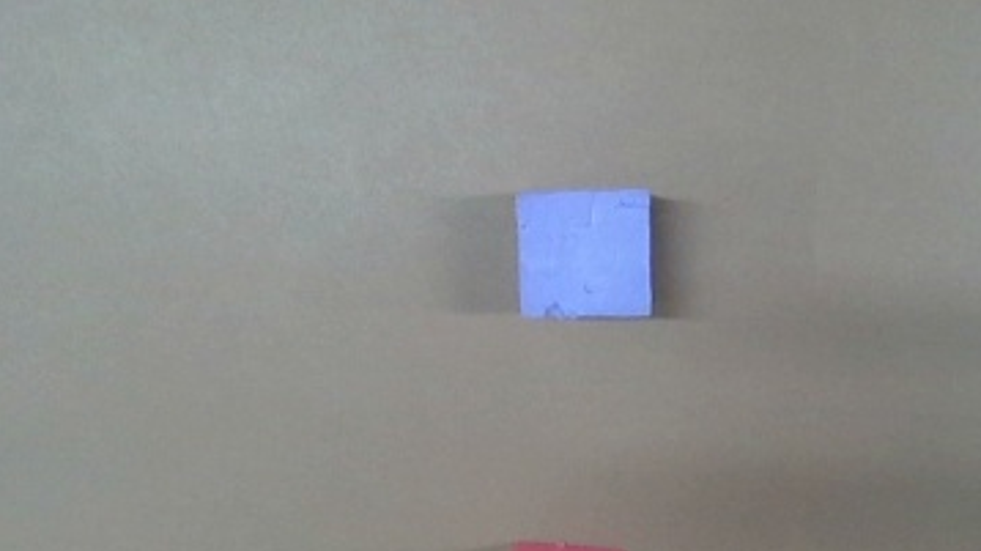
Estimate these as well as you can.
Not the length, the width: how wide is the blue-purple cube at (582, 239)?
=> Close to 61 mm.
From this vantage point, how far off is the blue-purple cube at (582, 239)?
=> Its depth is about 493 mm.
